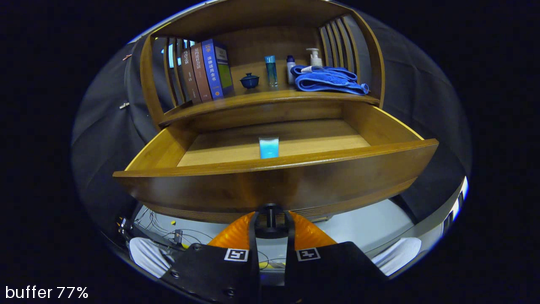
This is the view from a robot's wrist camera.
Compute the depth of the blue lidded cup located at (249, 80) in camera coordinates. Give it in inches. approx. 15.7 inches
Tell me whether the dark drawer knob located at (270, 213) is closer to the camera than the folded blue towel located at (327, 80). yes
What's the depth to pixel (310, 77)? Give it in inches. approx. 10.2 inches
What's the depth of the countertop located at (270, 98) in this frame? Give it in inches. approx. 9.7 inches
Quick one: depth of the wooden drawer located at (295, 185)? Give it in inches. approx. 4.8 inches
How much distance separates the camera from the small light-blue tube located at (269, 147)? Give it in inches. approx. 10.6 inches
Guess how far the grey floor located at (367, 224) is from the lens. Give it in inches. approx. 22.2 inches
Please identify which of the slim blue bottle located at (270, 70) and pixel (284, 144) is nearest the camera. pixel (284, 144)
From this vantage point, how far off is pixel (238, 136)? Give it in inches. approx. 14.6 inches
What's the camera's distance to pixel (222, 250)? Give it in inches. approx. 2.5 inches
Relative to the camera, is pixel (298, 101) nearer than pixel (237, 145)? yes
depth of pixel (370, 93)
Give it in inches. approx. 9.5 inches
